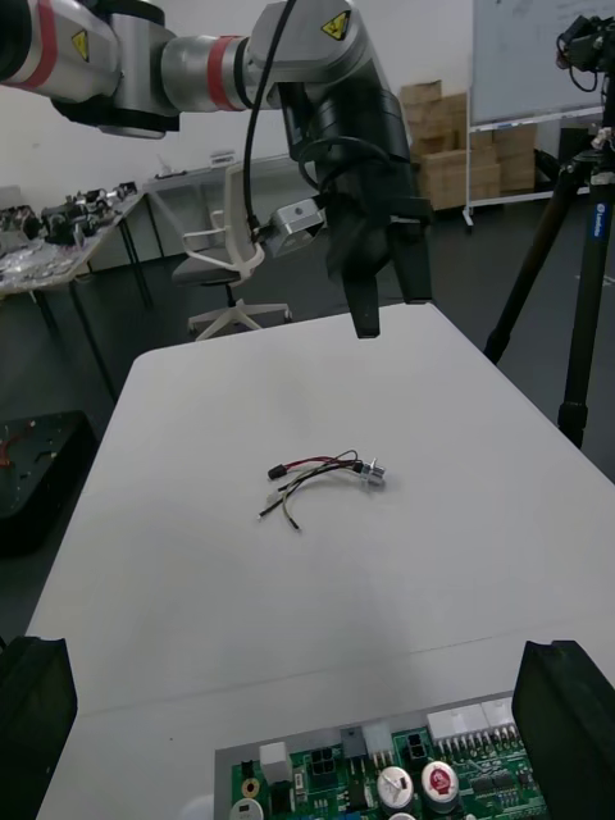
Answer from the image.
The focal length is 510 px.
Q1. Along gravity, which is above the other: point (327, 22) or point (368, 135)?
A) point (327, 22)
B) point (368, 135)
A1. A

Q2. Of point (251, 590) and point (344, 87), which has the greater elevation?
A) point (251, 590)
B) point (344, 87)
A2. B

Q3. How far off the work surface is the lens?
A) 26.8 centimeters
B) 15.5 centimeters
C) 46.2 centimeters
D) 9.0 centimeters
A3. C

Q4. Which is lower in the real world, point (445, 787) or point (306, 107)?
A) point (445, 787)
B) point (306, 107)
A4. A

